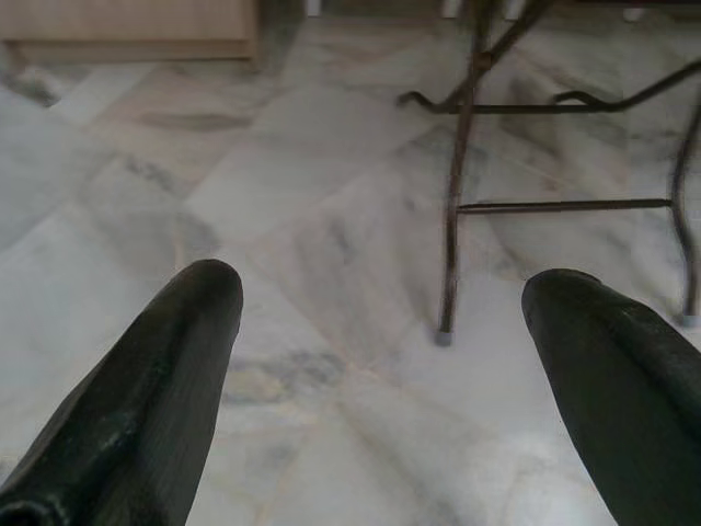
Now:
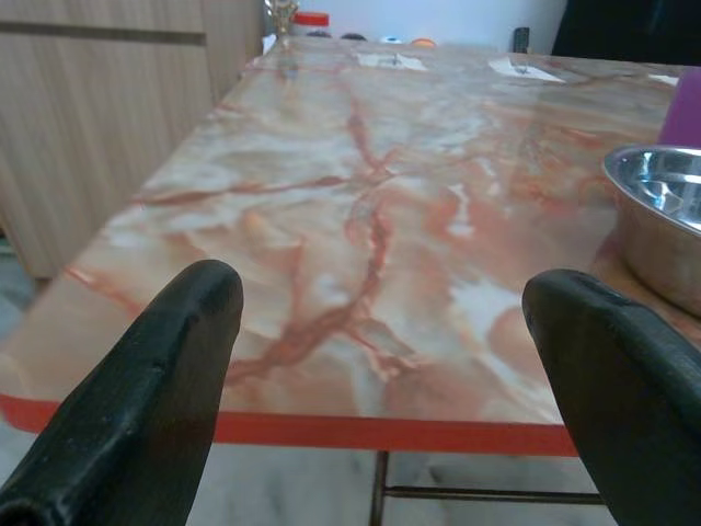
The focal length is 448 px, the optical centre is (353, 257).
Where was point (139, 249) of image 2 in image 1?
out of view
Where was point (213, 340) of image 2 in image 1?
on the gripper
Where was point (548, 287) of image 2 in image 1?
on the gripper
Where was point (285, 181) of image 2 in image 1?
out of view
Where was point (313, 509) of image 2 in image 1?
[378, 241]
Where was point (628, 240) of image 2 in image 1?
out of view
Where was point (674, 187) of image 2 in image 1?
out of view
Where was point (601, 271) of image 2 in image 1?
out of view
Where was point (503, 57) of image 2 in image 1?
out of view
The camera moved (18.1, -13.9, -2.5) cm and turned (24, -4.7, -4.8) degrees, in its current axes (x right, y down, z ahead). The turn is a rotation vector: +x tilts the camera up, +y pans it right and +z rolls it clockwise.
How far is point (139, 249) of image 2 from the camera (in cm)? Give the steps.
Match in image 1: out of view, so can't triangulate
Depth ~ 22.0 cm
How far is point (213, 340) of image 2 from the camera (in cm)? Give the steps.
Match in image 1: it moves with the camera, so can't triangulate
Depth ~ 8.4 cm
